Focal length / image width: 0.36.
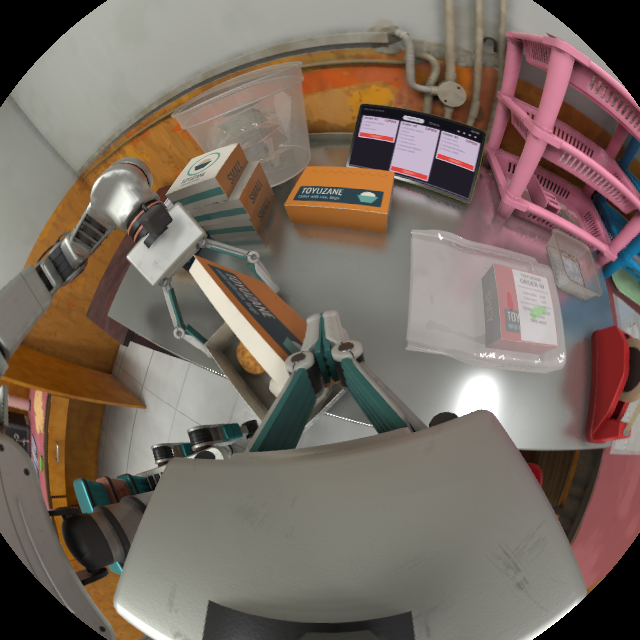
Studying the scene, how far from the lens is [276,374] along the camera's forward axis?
0.482ft

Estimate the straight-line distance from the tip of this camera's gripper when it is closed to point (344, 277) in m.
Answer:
0.190

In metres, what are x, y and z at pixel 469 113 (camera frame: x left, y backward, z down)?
(-0.346, -0.300, -0.478)

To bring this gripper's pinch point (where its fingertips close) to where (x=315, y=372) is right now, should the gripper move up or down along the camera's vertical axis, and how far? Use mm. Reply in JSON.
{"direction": "down", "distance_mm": 18}

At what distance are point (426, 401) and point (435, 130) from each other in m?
0.490

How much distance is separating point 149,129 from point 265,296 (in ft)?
3.207

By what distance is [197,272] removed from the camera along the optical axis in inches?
7.59

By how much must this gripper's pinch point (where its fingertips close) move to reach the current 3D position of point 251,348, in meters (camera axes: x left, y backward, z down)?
(0.053, 0.015, 0.009)

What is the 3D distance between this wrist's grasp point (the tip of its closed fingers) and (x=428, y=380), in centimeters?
18.1

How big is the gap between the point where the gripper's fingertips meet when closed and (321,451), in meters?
0.120

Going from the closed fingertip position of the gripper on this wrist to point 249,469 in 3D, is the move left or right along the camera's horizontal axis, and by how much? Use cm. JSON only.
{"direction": "left", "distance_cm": 2.2}

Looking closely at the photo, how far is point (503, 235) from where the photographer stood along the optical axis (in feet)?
1.046

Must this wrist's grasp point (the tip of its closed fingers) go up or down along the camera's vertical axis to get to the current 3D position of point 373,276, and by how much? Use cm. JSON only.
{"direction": "up", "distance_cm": 7.6}

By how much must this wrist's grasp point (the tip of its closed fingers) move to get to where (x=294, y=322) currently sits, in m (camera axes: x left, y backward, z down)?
(0.031, -0.068, -0.008)

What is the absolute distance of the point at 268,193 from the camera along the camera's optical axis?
41.6cm

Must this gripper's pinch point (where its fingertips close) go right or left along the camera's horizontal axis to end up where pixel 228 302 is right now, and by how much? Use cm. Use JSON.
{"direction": "left", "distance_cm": 7.6}

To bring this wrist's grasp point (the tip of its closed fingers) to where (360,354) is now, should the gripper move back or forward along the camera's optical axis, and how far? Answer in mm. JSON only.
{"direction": "back", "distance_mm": 53}

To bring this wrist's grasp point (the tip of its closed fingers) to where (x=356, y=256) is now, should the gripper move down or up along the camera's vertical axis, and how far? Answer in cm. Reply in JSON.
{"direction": "up", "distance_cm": 11.1}

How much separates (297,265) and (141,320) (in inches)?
14.48

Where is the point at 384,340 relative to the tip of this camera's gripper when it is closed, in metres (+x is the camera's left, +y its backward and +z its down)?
(-0.082, -0.128, 0.016)
